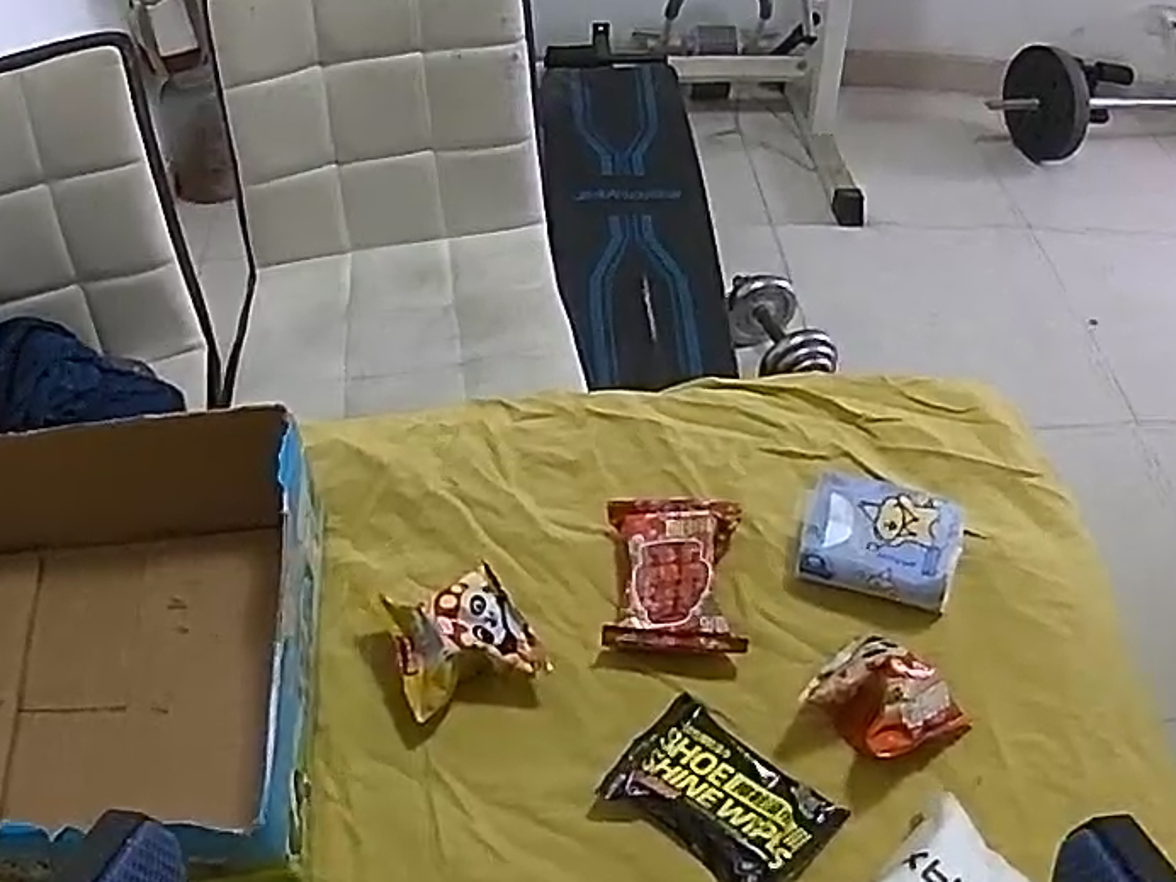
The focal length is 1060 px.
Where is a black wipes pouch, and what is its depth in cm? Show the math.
Location: (723, 801)
Edge pixels: (632, 740), (805, 869)
Size in the image = √((805 − 632)² + (869 − 740)²) = 216 px
Actual size ≈ 10.5 cm
Distance from the camera = focal length × actual size ÷ size in the image = 1060 × 10.5 ÷ 216 = 51.5 cm
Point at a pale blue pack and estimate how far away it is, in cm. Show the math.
Location: (881, 542)
Edge pixels: (801, 520), (959, 559)
Size in the image = √((959 − 801)² + (559 − 520)²) = 163 px
Actual size ≈ 9.1 cm
Distance from the camera = focal length × actual size ÷ size in the image = 1060 × 9.1 ÷ 163 = 59.2 cm
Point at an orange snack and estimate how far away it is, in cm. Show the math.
Location: (884, 699)
Edge pixels: (851, 745), (930, 661)
Size in the image = √((930 − 851)² + (745 − 661)²) = 115 px
Actual size ≈ 5.7 cm
Distance from the camera = focal length × actual size ÷ size in the image = 1060 × 5.7 ÷ 115 = 52.5 cm
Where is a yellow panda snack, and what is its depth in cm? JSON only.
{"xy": [464, 648], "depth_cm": 52.7}
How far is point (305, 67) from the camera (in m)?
1.110
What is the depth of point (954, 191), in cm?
206.5
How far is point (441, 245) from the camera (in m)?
1.308
